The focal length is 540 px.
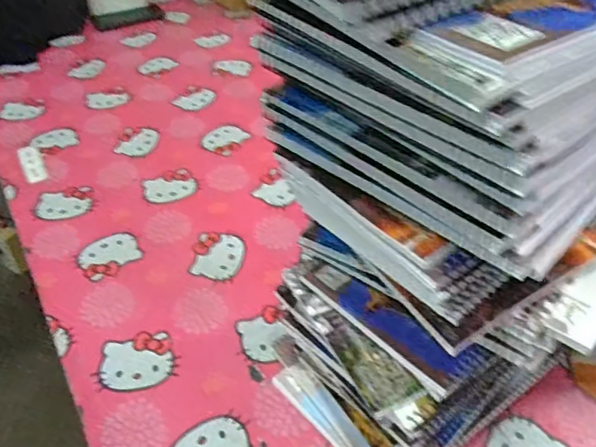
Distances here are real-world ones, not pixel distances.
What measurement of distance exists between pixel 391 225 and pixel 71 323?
18.49 inches

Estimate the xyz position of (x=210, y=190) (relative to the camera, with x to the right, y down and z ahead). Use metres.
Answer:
(-0.133, -0.050, 0.822)

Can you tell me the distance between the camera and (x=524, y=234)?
0.898 ft

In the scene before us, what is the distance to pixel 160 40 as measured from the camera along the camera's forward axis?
1.204 meters

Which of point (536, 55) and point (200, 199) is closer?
point (536, 55)

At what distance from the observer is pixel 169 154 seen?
0.896m

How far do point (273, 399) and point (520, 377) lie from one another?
242mm

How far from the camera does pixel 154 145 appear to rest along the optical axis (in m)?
0.915

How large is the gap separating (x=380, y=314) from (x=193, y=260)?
365 millimetres

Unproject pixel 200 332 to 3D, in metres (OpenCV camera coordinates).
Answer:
(-0.112, 0.125, 0.620)

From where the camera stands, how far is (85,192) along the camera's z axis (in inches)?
31.83

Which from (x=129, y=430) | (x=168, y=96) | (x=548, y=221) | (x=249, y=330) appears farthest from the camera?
(x=168, y=96)

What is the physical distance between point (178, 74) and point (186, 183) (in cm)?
36.5

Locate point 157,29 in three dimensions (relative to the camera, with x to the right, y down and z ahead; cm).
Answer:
(-31.8, -43.6, 122.8)

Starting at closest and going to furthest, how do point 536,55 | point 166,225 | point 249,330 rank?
point 536,55 < point 249,330 < point 166,225

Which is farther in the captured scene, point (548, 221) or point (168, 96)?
point (168, 96)

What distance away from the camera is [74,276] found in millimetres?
688

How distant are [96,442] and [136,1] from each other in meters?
1.065

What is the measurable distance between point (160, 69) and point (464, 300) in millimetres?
931

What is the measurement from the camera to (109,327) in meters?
0.638

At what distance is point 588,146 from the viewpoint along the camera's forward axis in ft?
0.885

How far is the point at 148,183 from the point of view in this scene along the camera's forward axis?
822 mm

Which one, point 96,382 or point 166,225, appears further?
point 166,225
